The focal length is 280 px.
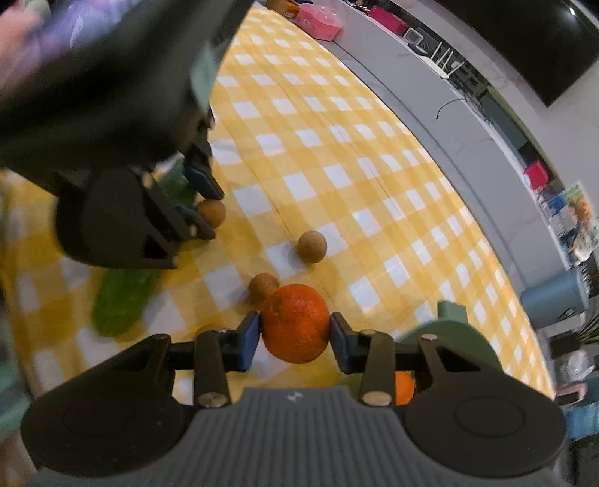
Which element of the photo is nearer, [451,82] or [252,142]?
[252,142]

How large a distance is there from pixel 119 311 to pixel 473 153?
1.652 metres

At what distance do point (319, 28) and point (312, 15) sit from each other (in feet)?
0.373

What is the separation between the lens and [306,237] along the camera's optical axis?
0.242 metres

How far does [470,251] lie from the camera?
372 millimetres

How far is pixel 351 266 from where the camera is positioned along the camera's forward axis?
269mm

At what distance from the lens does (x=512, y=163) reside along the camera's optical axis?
1122 mm

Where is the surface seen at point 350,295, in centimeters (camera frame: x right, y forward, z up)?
(5.0, 25.5, -3.9)

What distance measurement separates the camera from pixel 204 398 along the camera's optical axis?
0.183 ft

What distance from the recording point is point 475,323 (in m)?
0.315

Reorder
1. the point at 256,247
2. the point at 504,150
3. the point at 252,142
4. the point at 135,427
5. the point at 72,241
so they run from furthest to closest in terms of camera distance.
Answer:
the point at 504,150 → the point at 252,142 → the point at 256,247 → the point at 72,241 → the point at 135,427

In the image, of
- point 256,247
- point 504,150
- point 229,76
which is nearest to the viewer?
point 256,247

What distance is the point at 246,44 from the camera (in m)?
0.380

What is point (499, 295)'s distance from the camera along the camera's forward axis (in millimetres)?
367

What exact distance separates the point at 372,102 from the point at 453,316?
406 millimetres

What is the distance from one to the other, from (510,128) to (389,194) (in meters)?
1.633

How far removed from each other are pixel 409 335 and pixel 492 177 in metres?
1.527

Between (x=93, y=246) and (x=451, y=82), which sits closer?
(x=93, y=246)

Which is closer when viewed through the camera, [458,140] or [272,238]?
[272,238]

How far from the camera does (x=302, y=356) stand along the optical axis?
0.443ft

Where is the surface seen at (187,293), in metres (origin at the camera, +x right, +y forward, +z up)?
(-0.081, 0.199, -0.031)

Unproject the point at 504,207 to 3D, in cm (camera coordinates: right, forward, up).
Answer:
(115.6, 122.5, 25.1)

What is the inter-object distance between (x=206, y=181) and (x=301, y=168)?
0.445 ft
